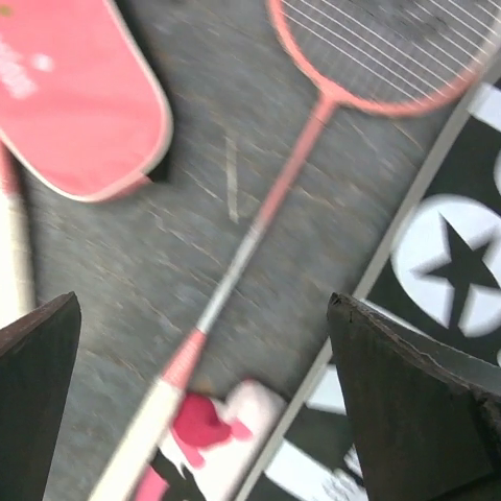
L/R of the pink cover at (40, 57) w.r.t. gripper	left
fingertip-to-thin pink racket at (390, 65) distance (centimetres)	29.9
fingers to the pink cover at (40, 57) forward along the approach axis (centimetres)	20.4
